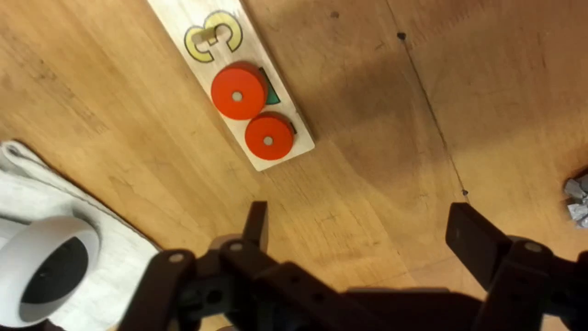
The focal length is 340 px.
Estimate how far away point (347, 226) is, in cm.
30.9
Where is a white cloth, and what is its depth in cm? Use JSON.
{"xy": [39, 196], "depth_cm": 29.7}
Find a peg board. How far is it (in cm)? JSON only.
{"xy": [207, 24], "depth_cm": 22.1}
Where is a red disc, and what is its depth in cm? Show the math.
Location: (240, 84)
Opposite edges: (223, 68), (256, 115)
Span in pixels = √((256 - 223)² + (115 - 68)²) = 57 px
True span ≈ 3.6 cm
Depth = focal length · true span / span in pixels = 340 · 3.6 / 57 = 21.5 cm
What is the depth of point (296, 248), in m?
0.326
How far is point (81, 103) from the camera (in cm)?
26.6
